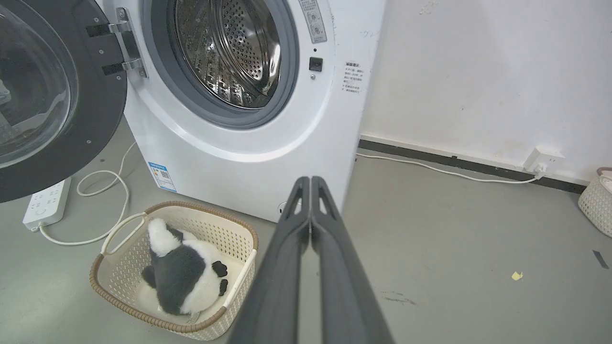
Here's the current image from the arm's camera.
Question: From the camera's view, which side of the white power strip located at (48, 202) faces away from the wall socket located at (545, 156), left or right, so a sideways reach there won't hit the wall socket located at (545, 156)? Format: JSON
Answer: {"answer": "left"}

Question: With y growing downward, would a filter keeping objects whose y is smaller than the y of the black-and-white plush toy located at (185, 273) keep the wall socket located at (545, 156)? Format: JSON
Answer: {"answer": "yes"}

Question: If the image were rotated 180 degrees, which side of the black-and-white plush toy located at (185, 273) would the white power strip located at (48, 202) be on, left or right? Format: JSON
Answer: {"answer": "right"}

Question: Hit the black-and-white plush toy located at (185, 273) sideways toward the nearest side edge of the frame. Which way is that, left or right? Format: JSON
Answer: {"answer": "left"}

